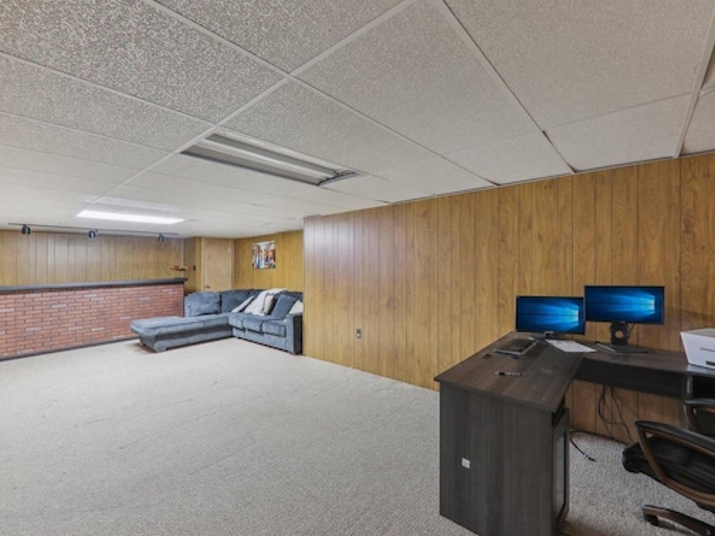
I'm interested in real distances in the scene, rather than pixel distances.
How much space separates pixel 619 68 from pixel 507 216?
77.6 inches

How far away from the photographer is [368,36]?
111cm

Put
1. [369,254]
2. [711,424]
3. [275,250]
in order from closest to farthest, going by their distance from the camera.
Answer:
[711,424], [369,254], [275,250]

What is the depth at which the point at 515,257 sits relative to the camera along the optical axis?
314cm

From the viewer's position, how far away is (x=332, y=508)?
6.33ft

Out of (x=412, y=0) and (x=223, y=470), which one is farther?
(x=223, y=470)

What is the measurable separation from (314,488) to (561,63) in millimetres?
2564

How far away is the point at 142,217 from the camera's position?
4855 millimetres

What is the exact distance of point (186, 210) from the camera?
4.35m

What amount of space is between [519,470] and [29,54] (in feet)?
8.65

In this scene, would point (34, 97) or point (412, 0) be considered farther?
point (34, 97)

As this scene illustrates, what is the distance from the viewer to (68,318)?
5.76m

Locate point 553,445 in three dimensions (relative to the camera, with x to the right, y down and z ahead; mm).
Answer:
(933, 842, 1559)

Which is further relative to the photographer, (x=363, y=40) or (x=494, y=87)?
(x=494, y=87)

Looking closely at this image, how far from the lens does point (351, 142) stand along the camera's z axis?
2.05m

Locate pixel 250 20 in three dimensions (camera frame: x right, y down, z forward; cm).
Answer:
(-33, -78, 104)

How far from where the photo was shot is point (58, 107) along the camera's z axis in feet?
5.10

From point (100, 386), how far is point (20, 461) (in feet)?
5.50

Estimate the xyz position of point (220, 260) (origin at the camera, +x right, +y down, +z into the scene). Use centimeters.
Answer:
(-326, -19, 799)

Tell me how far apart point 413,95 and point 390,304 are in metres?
2.95

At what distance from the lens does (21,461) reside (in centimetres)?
245

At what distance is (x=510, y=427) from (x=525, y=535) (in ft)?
1.64

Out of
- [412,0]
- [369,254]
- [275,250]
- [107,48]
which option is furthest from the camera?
[275,250]
